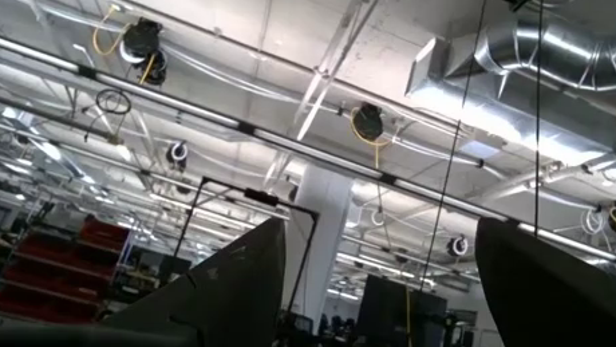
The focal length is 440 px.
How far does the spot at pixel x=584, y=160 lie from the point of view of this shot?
2.54 meters
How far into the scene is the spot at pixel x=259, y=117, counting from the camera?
4.09 meters
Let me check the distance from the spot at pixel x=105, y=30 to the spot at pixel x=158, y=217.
2.33 meters
